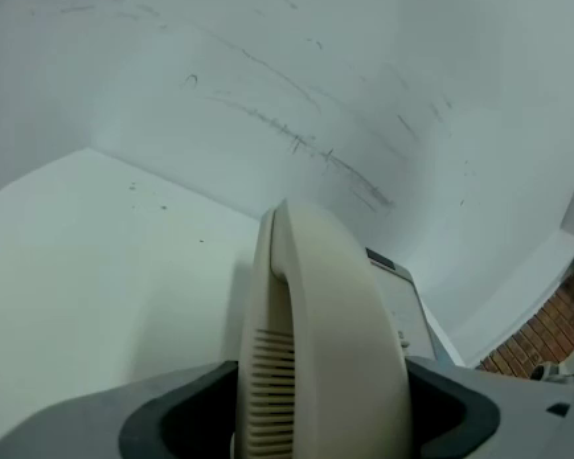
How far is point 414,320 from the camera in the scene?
12.9 cm

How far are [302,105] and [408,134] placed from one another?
6.82 inches

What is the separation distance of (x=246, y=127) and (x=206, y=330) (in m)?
0.242

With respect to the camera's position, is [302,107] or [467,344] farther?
[467,344]

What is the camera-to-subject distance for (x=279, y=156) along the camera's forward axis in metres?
0.281

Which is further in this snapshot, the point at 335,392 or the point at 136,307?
the point at 136,307

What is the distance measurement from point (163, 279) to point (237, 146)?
0.195 metres

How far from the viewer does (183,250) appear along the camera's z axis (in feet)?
0.604

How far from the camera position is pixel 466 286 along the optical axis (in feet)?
1.723

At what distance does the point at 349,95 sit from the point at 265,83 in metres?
0.113

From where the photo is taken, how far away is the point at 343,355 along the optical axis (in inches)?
2.23

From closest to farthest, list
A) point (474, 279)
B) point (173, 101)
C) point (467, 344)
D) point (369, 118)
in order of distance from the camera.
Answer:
point (173, 101) < point (369, 118) < point (474, 279) < point (467, 344)

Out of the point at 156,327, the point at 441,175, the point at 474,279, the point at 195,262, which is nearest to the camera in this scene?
the point at 156,327

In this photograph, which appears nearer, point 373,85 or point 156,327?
point 156,327

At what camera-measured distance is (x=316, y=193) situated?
12.38 inches

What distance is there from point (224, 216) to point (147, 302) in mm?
167

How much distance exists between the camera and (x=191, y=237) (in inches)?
8.06

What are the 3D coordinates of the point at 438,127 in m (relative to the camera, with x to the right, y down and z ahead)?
(0.248, -0.186, 0.274)

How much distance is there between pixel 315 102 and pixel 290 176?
10.8 cm

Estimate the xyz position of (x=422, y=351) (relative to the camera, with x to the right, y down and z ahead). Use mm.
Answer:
(104, 91, 114)

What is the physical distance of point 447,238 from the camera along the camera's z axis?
0.400 m

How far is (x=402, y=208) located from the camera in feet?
1.132

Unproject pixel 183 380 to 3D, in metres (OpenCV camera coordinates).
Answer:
(-0.044, 0.059, 0.063)
